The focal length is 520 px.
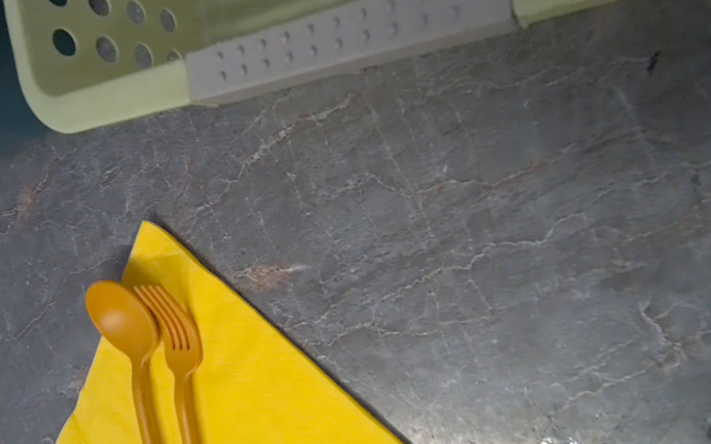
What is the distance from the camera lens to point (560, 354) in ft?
0.61

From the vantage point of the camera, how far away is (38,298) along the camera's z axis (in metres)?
0.30

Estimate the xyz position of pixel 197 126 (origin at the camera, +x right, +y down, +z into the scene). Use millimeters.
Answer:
(-73, -41, 239)

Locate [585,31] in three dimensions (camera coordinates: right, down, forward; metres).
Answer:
(0.073, -0.057, 0.170)

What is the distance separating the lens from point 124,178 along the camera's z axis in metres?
0.26

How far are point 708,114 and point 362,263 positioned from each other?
0.408 ft

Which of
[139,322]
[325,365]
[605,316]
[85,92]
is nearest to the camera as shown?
[85,92]

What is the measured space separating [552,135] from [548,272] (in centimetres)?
4.4

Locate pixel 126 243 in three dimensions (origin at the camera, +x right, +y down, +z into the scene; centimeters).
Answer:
(-12.0, 1.1, 26.8)

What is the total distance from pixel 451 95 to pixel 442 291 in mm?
68

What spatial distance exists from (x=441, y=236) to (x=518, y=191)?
3.2 centimetres

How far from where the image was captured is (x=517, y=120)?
0.18 m

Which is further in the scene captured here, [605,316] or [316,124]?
[316,124]

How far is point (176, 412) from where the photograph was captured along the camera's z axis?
26.6 cm

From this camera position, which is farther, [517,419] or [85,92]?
[517,419]

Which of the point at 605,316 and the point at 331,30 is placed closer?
the point at 331,30

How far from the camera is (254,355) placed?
0.24m

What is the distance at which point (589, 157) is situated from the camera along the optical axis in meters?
0.17

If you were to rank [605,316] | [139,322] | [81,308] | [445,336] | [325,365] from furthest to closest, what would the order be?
[81,308] → [139,322] → [325,365] → [445,336] → [605,316]

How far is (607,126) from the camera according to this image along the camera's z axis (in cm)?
17.0

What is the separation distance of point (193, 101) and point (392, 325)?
4.61 inches

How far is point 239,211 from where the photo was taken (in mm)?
235

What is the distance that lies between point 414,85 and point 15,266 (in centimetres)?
26.8
